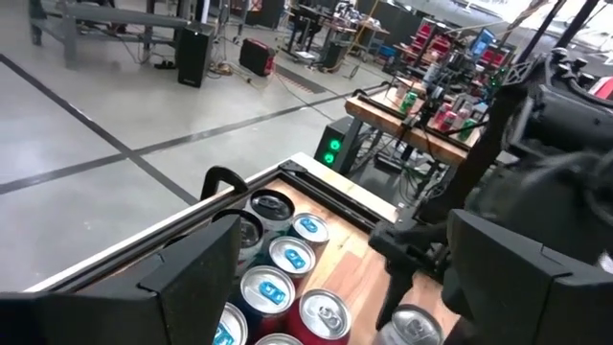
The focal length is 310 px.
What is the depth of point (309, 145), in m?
3.210
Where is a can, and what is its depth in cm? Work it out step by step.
Location: (318, 315)
Edges: (287, 317), (350, 317)
Size in the image = 350 - 287 = 63 px
True size ≈ 6.4 cm
Distance from the camera = focal length * true size / size in the image = 310 * 6.4 / 63 = 31.5 cm
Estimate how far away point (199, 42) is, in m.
3.297
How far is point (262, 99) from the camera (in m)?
3.912
